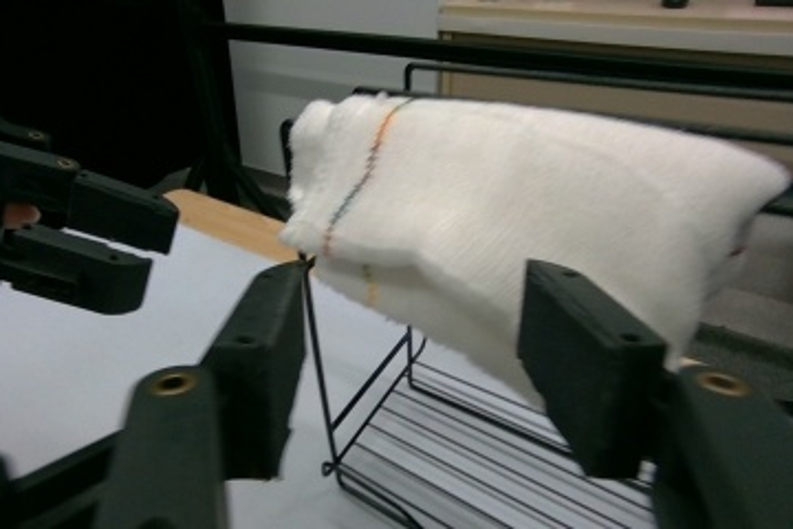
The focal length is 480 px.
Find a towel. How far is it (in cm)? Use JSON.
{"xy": [520, 221], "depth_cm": 13.6}
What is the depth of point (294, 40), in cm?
125.3
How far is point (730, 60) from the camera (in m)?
1.025
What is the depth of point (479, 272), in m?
0.137
